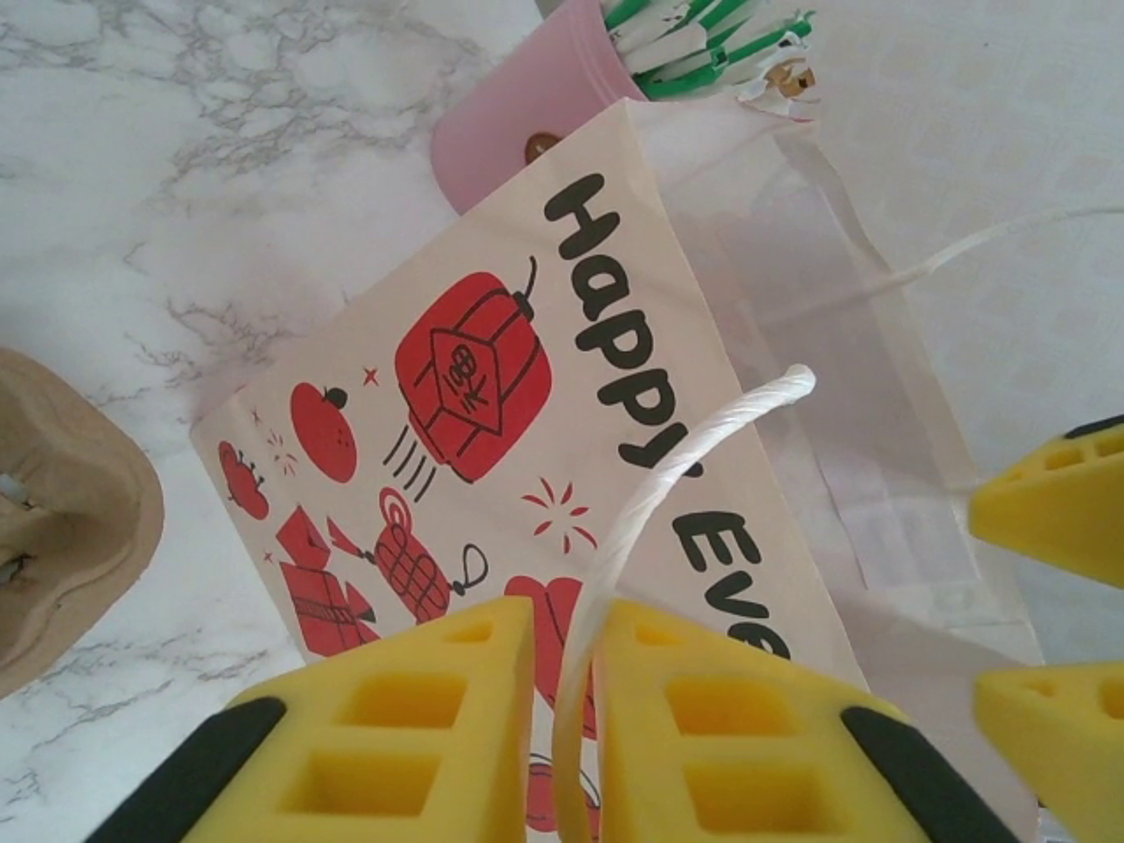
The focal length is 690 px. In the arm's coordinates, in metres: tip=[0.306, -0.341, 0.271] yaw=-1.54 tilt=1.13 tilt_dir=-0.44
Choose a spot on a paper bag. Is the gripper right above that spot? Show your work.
Paper bag: at (529, 529)
Going straight down, the gripper lands at: (114, 684)
Gap right in the image: about 0.052 m
Gap up in the image: about 0.037 m
Image right, in the arm's axes = (cos(yaw), sin(yaw)) = (cos(-1.54), sin(-1.54)) = (0.031, -1.000)
Image up, in the arm's axes = (-sin(yaw), cos(yaw)) = (1.000, 0.031)
Move = gap right * image right + gap up * image up = 0.052 * (0.031, -1.000) + 0.037 * (1.000, 0.031) = (0.039, -0.051) m
Goal = tip + move = (0.306, -0.341) + (0.039, -0.051) = (0.345, -0.392) m
Length of the move = sqrt(0.039^2 + (-0.051)^2) = 0.064 m
Lined up (within 0.02 m)? 0.064 >= 0.02, so no
